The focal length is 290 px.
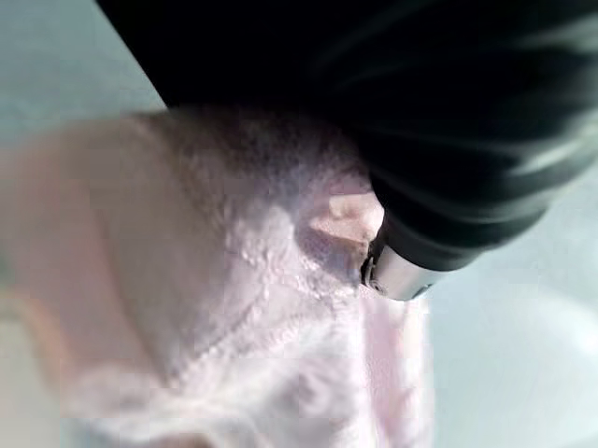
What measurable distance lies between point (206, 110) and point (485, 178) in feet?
0.339

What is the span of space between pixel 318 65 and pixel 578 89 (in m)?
0.048

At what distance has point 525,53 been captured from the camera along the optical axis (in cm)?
3.8

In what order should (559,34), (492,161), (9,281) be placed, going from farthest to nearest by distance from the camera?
(9,281)
(492,161)
(559,34)

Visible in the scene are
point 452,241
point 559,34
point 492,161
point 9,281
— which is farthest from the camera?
point 9,281

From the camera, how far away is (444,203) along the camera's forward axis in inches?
3.15

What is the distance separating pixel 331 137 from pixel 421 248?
0.051 meters

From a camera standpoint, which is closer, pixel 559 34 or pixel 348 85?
pixel 559 34

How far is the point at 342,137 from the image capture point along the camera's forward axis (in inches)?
4.04

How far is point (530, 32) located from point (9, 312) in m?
0.322

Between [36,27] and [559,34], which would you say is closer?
[559,34]

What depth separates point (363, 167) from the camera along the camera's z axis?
108mm

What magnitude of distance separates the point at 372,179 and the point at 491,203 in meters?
0.032

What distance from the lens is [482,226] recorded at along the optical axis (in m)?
0.085

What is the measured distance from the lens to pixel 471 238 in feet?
0.293

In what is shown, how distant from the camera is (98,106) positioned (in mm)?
231

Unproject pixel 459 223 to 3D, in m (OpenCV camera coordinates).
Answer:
(0.043, -0.005, 0.082)

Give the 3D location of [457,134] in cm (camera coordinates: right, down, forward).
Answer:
(2.8, -1.9, 5.3)

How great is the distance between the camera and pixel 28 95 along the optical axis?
0.216 metres

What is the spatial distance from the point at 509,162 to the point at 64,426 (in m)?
0.275

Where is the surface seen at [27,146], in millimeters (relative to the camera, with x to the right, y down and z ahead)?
(-170, -58, 178)

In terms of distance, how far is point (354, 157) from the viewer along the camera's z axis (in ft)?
0.353

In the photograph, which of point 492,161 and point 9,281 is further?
point 9,281
